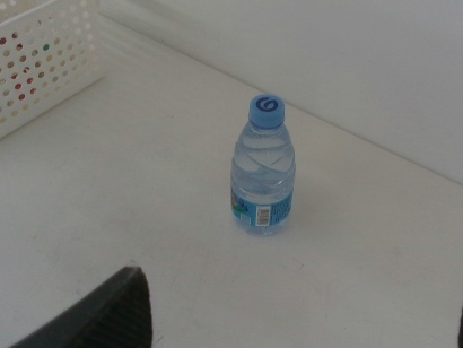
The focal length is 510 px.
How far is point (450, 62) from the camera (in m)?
0.533
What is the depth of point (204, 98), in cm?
69.6
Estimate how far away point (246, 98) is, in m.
0.705
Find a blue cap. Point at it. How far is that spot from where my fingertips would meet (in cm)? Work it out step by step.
Where the fingertips would meet: pixel (302, 310), depth ≈ 11.9 cm
Blue cap: pixel (268, 105), depth ≈ 44.6 cm
Forward = object depth − fingertip depth = 44.6 − 11.9 = 32.7 cm
Right of the fingertips ≈ -1.0 cm
Down from the fingertips ≈ -9.0 cm
Distance = √(forward² + right² + down²) = √(32.7² + (-1.0)² + (-9.0)²) = 33.9 cm
